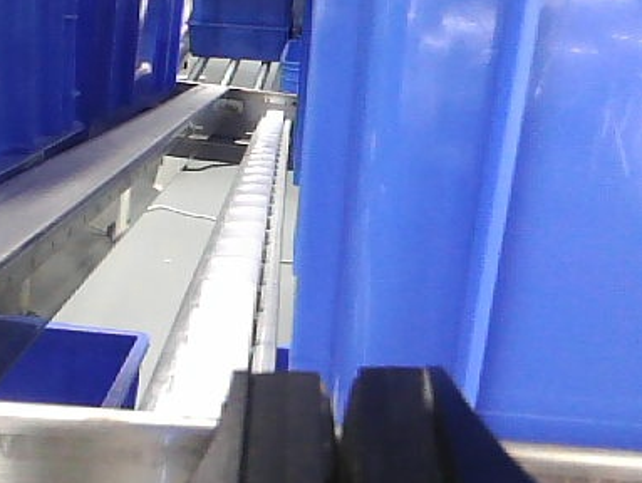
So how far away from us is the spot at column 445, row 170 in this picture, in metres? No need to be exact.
Close to 0.19 m.
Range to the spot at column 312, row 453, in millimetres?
Roughly 94 mm from the viewpoint.
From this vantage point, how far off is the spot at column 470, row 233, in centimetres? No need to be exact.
19 cm, roughly.
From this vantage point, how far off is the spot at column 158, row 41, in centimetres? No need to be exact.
The camera is 86 cm from the spot at column 158, row 41.
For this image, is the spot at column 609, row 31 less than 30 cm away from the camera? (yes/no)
Yes.
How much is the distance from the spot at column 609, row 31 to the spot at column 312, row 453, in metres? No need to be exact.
Roughly 0.12 m.
